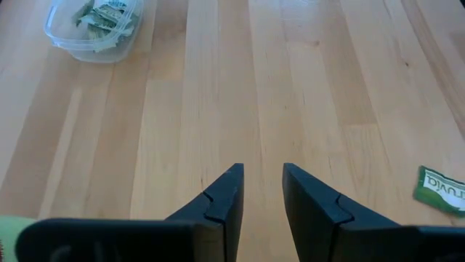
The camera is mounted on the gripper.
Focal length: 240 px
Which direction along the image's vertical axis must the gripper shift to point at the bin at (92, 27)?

Up, in the image.

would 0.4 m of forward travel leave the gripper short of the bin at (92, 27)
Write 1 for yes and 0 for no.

0

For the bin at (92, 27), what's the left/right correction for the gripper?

Should be 0.196 m left.

